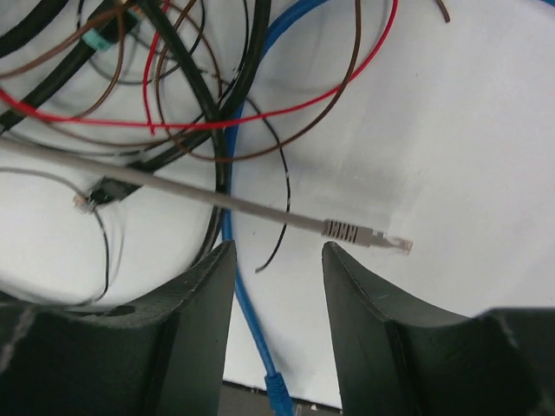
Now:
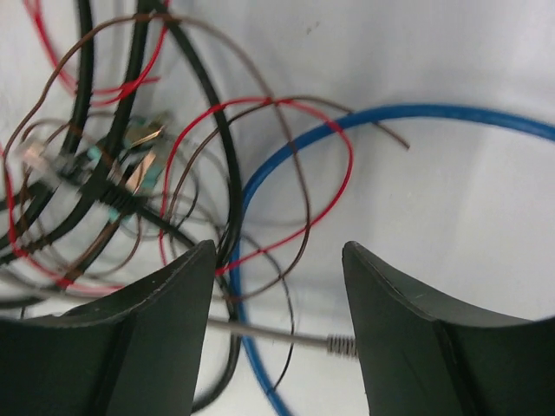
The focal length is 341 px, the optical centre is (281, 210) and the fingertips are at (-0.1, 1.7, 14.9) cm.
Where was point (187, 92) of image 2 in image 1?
out of view
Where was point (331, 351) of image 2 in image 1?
[328, 234]
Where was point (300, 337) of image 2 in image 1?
[295, 216]
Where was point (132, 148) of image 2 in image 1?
out of view
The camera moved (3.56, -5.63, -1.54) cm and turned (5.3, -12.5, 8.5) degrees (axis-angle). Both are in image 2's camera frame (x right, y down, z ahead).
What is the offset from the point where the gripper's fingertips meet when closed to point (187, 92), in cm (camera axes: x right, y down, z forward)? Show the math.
In image 1: out of view, so can't triangulate
Depth by eye ≈ 16.3 cm
Right of the camera = (x − centre x) × depth ÷ focal length = (187 − 281) × 16.3 ÷ 341 = -4.5 cm
Down from the camera = (y − centre y) × depth ÷ focal length = (92 − 210) × 16.3 ÷ 341 = -5.6 cm
Offset = (right, down, depth) − fingertips = (-4.5, -5.6, 16.3) − (-0.1, 1.7, 14.9) = (-4.4, -7.3, 1.4) cm
Between the fingers? no
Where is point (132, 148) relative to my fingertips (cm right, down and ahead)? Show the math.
In image 1: out of view, so can't triangulate
Depth by eye ≈ 16.7 cm
Right of the camera = (x − centre x) × depth ÷ focal length = (132 − 281) × 16.7 ÷ 341 = -7.3 cm
Down from the camera = (y − centre y) × depth ÷ focal length = (148 − 210) × 16.7 ÷ 341 = -3.0 cm
Offset = (right, down, depth) − fingertips = (-7.3, -3.0, 16.7) − (-0.1, 1.7, 14.9) = (-7.2, -4.7, 1.8) cm
Between the fingers? no
